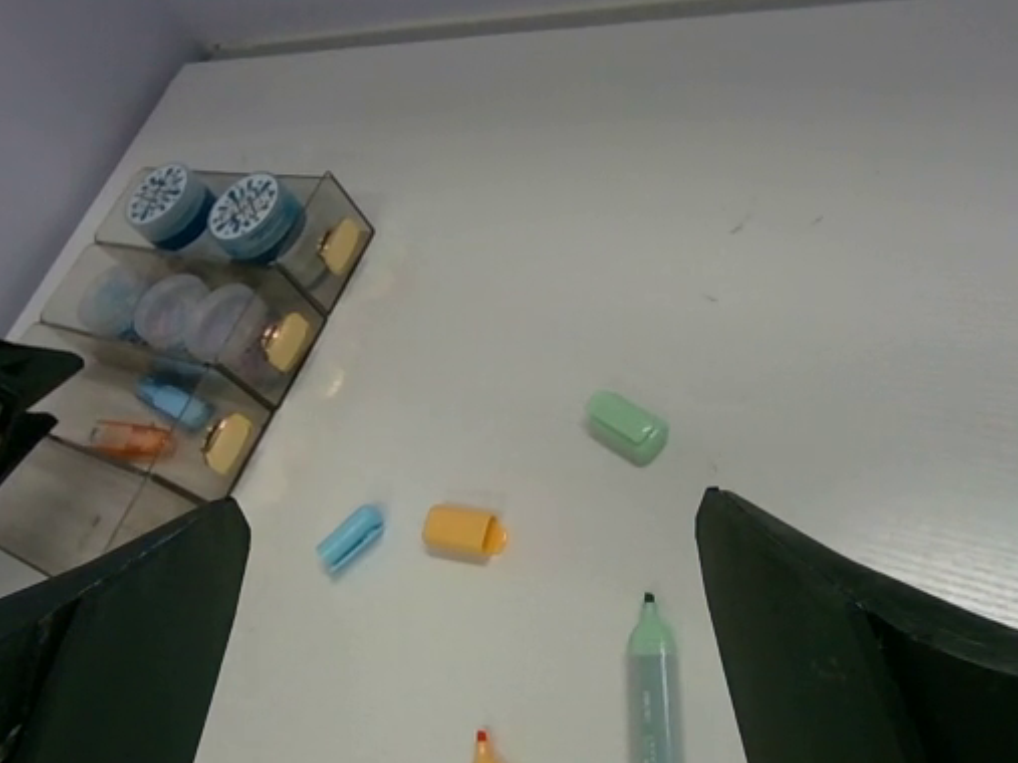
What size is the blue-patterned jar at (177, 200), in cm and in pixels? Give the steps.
Actual span ≈ 6.2 cm
Endpoints: (146, 238), (197, 176)
Span in the image = √((197 − 146)² + (238 − 176)²) = 80 px
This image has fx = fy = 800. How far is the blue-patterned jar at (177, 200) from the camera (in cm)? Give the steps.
Depth = focal length × actual span / span in the image = 800 × 6.2 / 80 = 62.0 cm
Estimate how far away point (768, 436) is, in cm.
40.7
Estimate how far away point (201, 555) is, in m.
0.127
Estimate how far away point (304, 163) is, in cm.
68.0
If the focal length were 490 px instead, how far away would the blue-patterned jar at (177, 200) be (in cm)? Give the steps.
Depth = focal length × actual span / span in the image = 490 × 6.2 / 80 = 38.0 cm
